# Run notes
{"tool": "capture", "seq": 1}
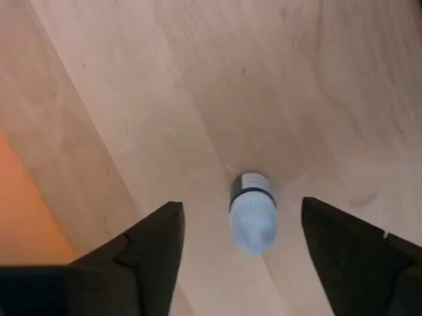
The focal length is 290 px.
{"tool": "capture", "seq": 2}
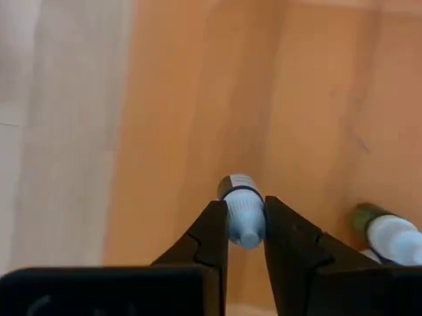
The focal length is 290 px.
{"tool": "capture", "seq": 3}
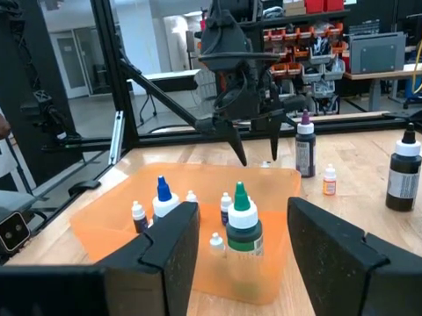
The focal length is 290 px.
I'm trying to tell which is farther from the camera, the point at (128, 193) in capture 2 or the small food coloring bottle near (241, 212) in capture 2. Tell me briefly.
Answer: My answer is the point at (128, 193) in capture 2.
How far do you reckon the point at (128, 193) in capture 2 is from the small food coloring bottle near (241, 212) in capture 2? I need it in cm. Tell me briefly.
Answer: It comes to 8.8 cm.
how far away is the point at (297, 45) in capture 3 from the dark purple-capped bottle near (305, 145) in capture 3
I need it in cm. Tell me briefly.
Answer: I'd say 163.4 cm.
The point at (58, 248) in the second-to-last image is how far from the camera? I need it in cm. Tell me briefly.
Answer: 16.9 cm, roughly.
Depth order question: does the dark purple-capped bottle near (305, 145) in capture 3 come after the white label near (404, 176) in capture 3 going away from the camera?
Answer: Yes
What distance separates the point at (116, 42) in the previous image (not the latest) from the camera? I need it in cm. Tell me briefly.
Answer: I'd estimate 16.1 cm.
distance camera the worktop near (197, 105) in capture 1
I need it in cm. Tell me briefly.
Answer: The camera is 13.0 cm from the worktop near (197, 105) in capture 1.
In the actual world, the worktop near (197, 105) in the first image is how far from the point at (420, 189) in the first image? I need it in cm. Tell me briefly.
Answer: About 11.1 cm.
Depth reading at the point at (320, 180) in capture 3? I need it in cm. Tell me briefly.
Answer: 49.5 cm, roughly.
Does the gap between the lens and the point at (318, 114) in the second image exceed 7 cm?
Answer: Yes
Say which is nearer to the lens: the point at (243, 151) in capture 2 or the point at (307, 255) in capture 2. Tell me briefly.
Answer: Looks like the point at (307, 255) in capture 2.
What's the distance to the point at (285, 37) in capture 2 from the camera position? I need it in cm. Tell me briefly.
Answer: Maybe 15.0 cm.
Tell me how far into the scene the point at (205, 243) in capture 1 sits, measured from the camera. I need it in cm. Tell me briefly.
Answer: Roughly 14.6 cm.
